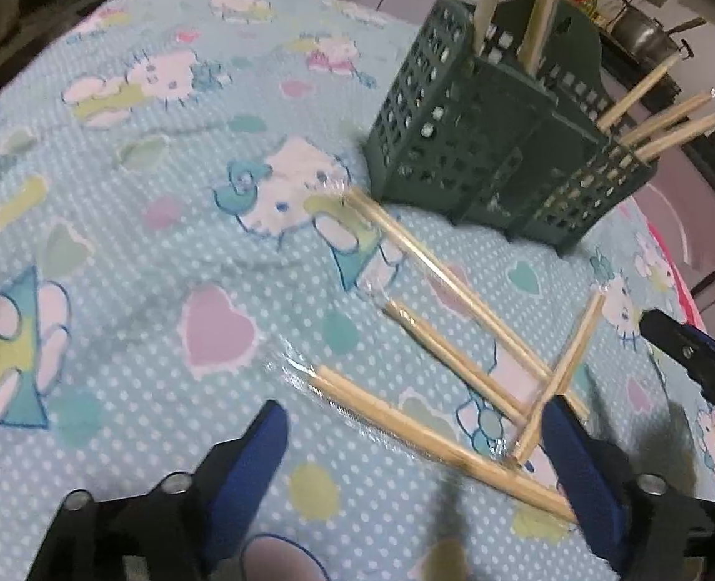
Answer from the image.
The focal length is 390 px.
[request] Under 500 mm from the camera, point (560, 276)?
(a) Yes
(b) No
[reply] (a) Yes
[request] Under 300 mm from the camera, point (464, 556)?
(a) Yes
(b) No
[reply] (a) Yes
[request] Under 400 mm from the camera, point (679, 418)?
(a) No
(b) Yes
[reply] (b) Yes
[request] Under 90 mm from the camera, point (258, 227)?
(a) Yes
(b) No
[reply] (b) No
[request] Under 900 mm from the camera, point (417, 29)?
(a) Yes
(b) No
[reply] (a) Yes
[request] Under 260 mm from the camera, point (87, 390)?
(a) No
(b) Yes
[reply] (b) Yes
